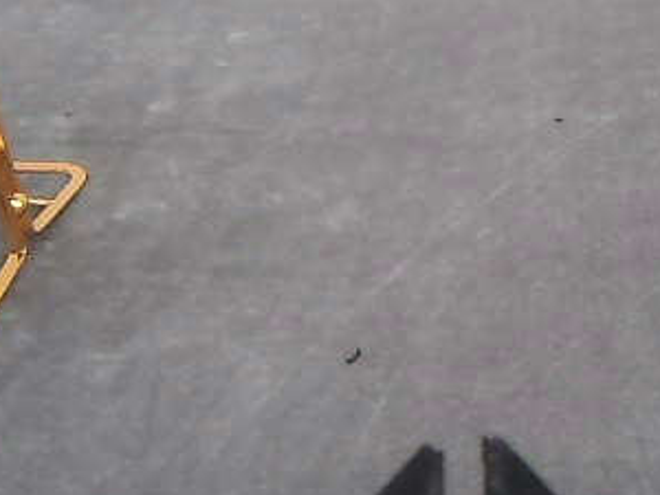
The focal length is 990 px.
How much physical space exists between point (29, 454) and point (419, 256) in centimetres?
14.3

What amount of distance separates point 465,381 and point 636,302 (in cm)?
7.0

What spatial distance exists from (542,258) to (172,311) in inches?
5.11

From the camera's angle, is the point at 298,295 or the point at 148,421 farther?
the point at 298,295

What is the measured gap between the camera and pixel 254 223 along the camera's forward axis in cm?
38.8

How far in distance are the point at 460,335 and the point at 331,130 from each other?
0.511 feet

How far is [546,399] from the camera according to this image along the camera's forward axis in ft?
0.957

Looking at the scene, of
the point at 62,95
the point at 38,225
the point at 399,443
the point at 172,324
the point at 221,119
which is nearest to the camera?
the point at 399,443

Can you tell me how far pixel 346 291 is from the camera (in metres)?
0.346

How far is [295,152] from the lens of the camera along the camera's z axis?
1.415 ft

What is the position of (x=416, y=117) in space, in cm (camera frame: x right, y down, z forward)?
(3.9, -5.9, 45.1)

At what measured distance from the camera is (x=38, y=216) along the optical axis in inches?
15.58

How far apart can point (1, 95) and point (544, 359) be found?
0.313 meters

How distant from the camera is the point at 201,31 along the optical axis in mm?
553

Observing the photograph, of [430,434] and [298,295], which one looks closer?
[430,434]

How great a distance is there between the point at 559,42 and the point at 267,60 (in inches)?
5.98

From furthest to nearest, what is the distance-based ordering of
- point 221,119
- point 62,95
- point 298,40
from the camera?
point 298,40 > point 62,95 > point 221,119

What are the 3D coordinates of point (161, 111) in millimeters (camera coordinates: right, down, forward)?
(-77, -63, 474)

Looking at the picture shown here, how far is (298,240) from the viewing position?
1.230 ft

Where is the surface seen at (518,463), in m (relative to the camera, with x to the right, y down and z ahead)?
(0.022, 0.026, 0.118)

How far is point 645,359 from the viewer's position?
0.302 m

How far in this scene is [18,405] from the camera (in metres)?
0.313

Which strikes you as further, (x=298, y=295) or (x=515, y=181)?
(x=515, y=181)
